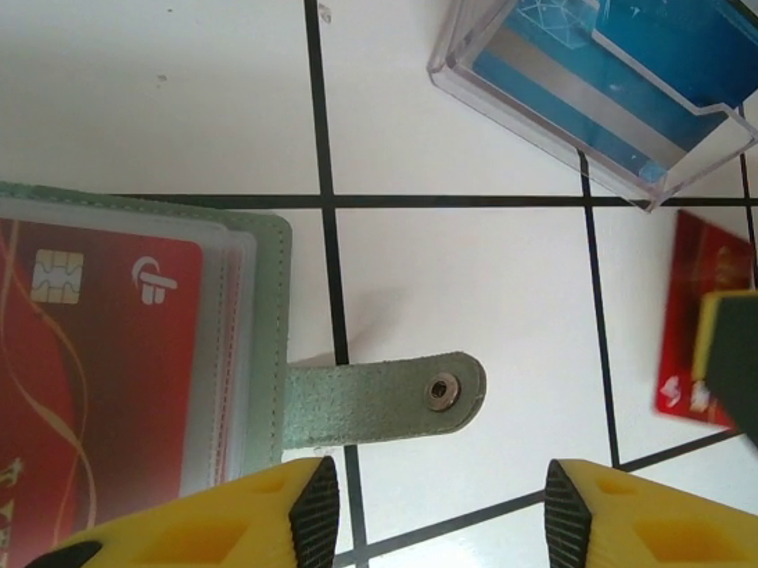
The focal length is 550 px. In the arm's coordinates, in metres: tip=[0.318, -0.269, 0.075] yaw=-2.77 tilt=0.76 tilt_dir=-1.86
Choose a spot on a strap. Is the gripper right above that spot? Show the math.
Strap: pixel (351, 405)
Where the gripper would land: (326, 434)
Offset right in the picture ~ 0.006 m
Offset up in the picture ~ 0.007 m
Picture right, in the arm's axes = (cos(yaw), sin(yaw)) = (cos(-2.77), sin(-2.77)) = (-0.932, -0.363)
Picture up, in the arm's axes = (-sin(yaw), cos(yaw)) = (0.363, -0.932)
Move = offset right * picture right + offset up * picture up = 0.006 * (-0.932, -0.363) + 0.007 * (0.363, -0.932) = (-0.003, -0.009) m
Target = tip + move = (0.318, -0.269) + (-0.003, -0.009) = (0.315, -0.278) m
Distance to move = sqrt((-0.003)**2 + (-0.009)**2) = 0.009 m
Lined up (within 0.02 m)? 0.009 < 0.02, so yes
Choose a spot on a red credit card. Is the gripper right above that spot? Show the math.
Red credit card: pixel (96, 308)
Where the gripper would land: (326, 434)
Offset right in the picture ~ -0.055 m
Offset up in the picture ~ 0.031 m
Picture right, in the arm's axes = (cos(yaw), sin(yaw)) = (cos(-2.77), sin(-2.77)) = (-0.932, -0.363)
Picture up, in the arm's axes = (-sin(yaw), cos(yaw)) = (0.363, -0.932)
Move = offset right * picture right + offset up * picture up = -0.055 * (-0.932, -0.363) + 0.031 * (0.363, -0.932) = (0.063, -0.009) m
Target = tip + move = (0.318, -0.269) + (0.063, -0.009) = (0.381, -0.278) m
Distance to move = sqrt(0.063**2 + (-0.009)**2) = 0.064 m
Lined up (within 0.02 m)? 0.064 >= 0.02, so no
